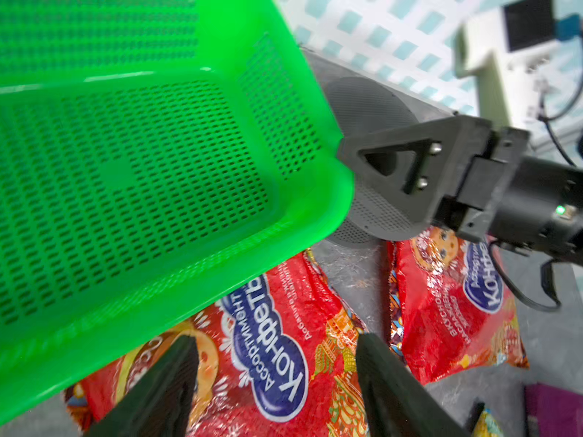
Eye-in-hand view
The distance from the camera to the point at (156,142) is 24.6 centimeters.
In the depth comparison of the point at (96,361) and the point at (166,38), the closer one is the point at (96,361).
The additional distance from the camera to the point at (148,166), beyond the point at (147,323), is 10.4 centimeters.
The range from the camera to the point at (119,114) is 23.5 centimeters.
